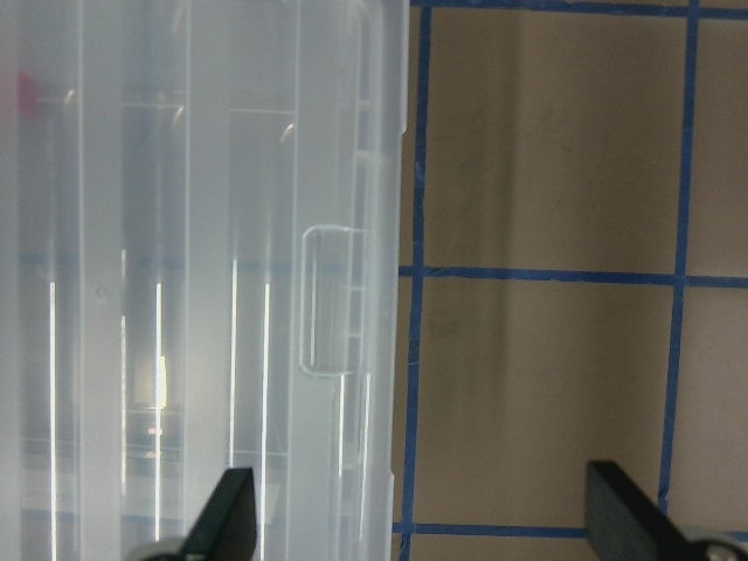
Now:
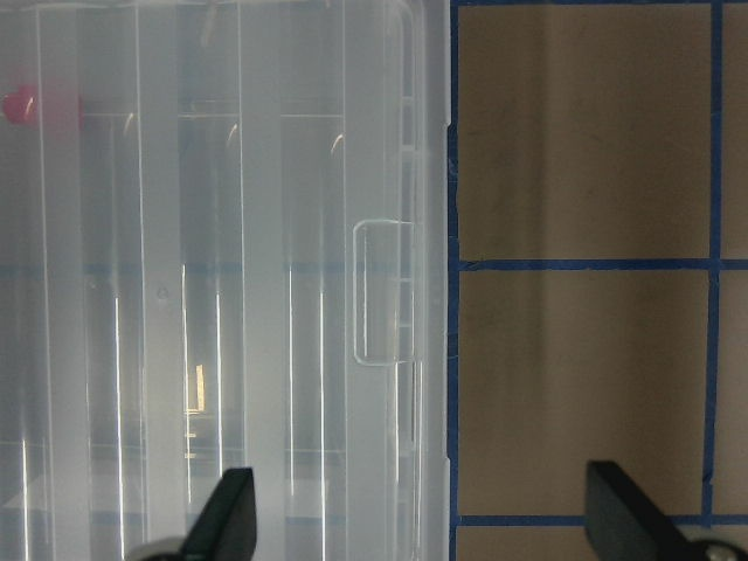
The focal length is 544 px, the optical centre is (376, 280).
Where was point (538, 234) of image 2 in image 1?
[499, 241]
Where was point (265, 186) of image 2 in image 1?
[214, 180]
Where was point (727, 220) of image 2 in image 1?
[696, 235]
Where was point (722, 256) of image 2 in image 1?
[688, 272]
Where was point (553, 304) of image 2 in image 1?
[511, 314]
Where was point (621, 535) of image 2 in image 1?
on the gripper
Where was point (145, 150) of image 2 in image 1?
[88, 136]
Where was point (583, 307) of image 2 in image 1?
[542, 319]
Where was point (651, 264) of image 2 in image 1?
[614, 278]
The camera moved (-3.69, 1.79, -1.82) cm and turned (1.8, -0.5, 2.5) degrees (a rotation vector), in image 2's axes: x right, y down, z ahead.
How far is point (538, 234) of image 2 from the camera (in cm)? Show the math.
In image 1: (499, 241)
Lens distortion: small
With the camera's turn undone = (499, 241) rotated by (-1.8, 0.5, -2.5) degrees = (502, 253)
Disparity in x = 502 - 538 = -36 px
Pixels from centre = 502 - 376 = 126 px
Depth = (focal length · move right - pixels from centre · move ahead) / disparity = (544 · (-3.69) - 126 · (-1.82)) / (-36) = (-2007.36 - (-229.32)) / (-36) = -1778.04 / (-36) = 49.4 cm
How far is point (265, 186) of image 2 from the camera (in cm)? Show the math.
In image 1: (214, 180)
Lens distortion: small
With the camera's turn undone = (214, 180) rotated by (-1.8, 0.5, -2.5) degrees = (216, 205)
Disparity in x = 216 - 265 = -49 px
Pixels from centre = 216 - 376 = -160 px
Depth = (focal length · move right - pixels from centre · move ahead) / disparity = (544 · (-3.69) - (-160) · (-1.82)) / (-49) = (-2007.36 - 291.2) / (-49) = -2298.56 / (-49) = 46.9 cm
